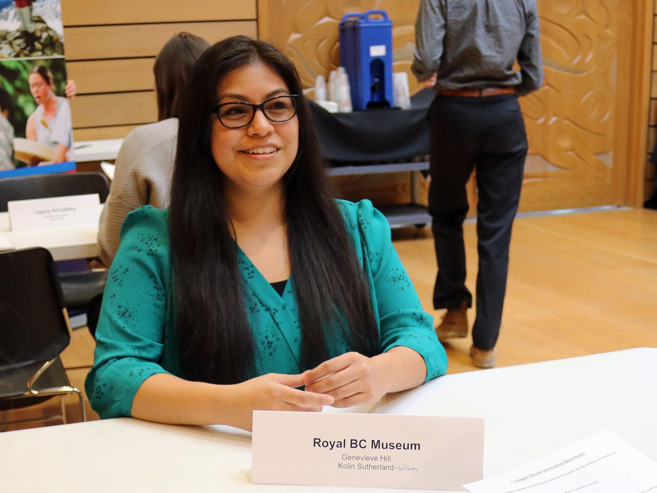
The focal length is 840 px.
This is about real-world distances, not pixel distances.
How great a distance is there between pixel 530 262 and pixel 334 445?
424 centimetres

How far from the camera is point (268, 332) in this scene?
155 cm

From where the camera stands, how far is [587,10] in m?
6.44

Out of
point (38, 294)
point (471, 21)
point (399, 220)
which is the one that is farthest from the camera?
point (399, 220)

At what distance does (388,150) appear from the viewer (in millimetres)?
5501

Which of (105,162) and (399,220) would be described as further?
(399,220)

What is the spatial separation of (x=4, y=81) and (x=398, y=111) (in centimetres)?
239

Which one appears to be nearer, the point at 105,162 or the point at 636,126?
the point at 105,162

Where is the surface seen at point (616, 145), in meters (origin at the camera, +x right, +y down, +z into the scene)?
(2.38, -0.83, 6.91)

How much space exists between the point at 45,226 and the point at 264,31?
3.04 m

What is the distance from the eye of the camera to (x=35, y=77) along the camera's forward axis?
4351 millimetres

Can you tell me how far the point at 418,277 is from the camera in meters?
4.83

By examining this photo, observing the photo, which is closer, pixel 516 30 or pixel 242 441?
pixel 242 441

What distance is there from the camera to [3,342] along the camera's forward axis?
7.39 ft

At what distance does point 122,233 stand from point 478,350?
2143 millimetres

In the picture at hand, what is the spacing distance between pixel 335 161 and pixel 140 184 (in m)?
2.99

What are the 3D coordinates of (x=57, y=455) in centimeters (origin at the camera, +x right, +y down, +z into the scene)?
(-37, 28, 115)

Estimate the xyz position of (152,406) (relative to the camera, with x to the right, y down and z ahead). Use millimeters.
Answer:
(-270, 245, 1297)

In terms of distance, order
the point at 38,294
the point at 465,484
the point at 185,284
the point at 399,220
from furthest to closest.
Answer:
the point at 399,220, the point at 38,294, the point at 185,284, the point at 465,484

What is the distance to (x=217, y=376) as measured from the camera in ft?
4.92

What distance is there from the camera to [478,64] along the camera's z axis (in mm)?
3387

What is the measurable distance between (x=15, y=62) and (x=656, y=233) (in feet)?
14.1

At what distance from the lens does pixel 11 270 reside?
2.14m
